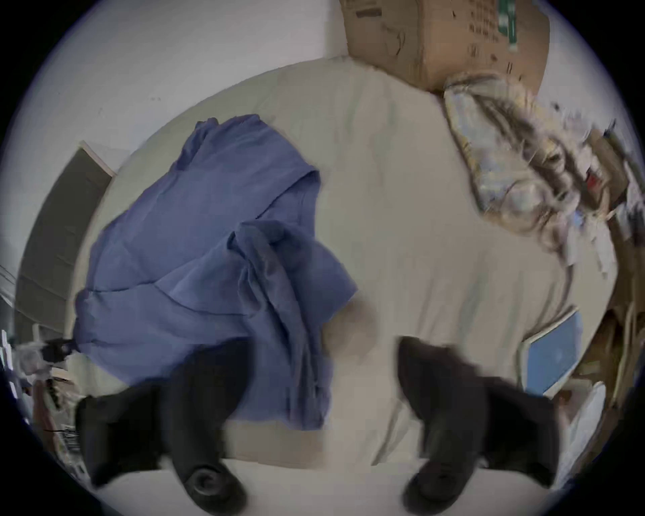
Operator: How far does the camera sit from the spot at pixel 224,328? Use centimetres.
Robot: That's 18.5cm.
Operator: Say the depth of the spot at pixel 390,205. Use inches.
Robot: It's roughly 7.0in from the lens.
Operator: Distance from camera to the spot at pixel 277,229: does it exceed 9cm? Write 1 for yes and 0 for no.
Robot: 1
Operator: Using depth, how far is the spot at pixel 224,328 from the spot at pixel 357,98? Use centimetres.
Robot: Somewhere around 43.2cm.
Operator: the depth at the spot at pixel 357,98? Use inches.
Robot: 10.9in from the camera.
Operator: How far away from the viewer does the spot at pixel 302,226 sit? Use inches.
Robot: About 7.2in.
